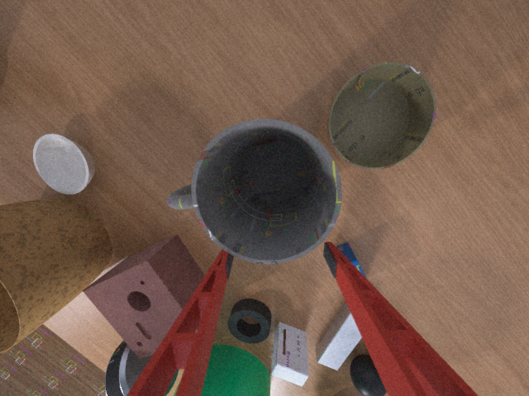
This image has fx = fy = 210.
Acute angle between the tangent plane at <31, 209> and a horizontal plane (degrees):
85
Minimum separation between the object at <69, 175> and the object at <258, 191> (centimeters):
12.7
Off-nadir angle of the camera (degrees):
18
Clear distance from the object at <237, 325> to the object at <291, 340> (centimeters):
1.1
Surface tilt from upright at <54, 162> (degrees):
33
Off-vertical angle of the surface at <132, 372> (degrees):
0
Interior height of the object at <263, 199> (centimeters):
10.3
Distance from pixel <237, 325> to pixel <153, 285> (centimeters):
12.4
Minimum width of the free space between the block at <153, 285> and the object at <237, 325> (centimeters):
1.9
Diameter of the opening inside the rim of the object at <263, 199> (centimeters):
8.0
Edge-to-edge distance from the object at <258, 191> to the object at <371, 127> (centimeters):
1.6
